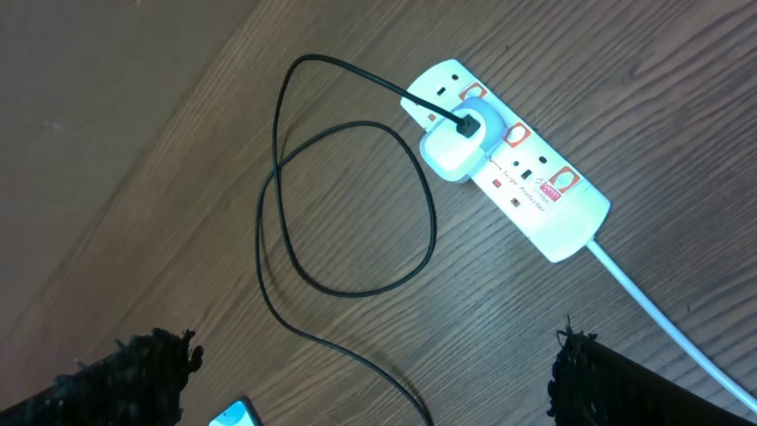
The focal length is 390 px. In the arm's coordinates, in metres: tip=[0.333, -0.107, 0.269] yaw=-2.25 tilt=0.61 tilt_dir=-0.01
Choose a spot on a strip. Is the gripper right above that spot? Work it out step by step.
Strip: pixel (538, 191)
Going straight down, the gripper lands at: (499, 261)
Gap right in the image ≈ 0.034 m
Gap up in the image ≈ 0.061 m
Image right, in the arm's axes = (cos(yaw), sin(yaw)) = (cos(-2.25), sin(-2.25)) = (-0.628, -0.778)
Image up, in the arm's axes = (-sin(yaw), cos(yaw)) = (0.778, -0.628)
Move = gap right × image right + gap up × image up = 0.034 × (-0.628, -0.778) + 0.061 × (0.778, -0.628) = (0.026, -0.065) m
New position = tip + move = (0.333, -0.107) + (0.026, -0.065) = (0.359, -0.172) m
Distance to move = √(0.026² + (-0.065)²) = 0.070 m
Lined up (within 0.02 m)? 0.070 ≥ 0.02, so no
